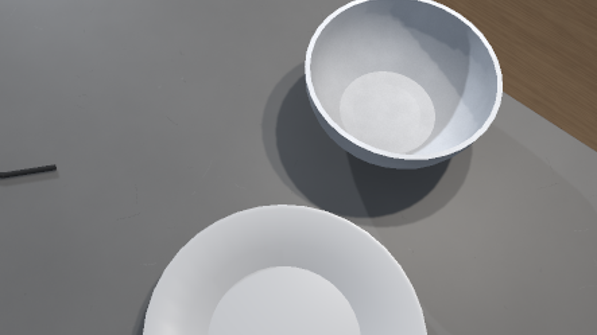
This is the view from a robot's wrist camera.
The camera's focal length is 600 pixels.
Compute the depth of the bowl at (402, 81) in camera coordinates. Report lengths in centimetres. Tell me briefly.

Maybe 41.3 cm.

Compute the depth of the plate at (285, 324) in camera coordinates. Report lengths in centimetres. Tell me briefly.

Maybe 33.7 cm.

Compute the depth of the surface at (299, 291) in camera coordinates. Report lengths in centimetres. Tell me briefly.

Maybe 34.6 cm.

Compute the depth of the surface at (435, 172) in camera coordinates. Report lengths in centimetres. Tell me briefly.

Maybe 39.1 cm.

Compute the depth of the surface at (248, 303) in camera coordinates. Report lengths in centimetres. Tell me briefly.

Maybe 34.1 cm.

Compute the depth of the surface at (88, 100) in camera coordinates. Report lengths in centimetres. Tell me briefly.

Maybe 39.5 cm.

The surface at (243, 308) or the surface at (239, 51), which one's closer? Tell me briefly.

The surface at (243, 308), by the look of it.

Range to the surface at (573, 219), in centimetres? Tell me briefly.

About 38.3 cm.

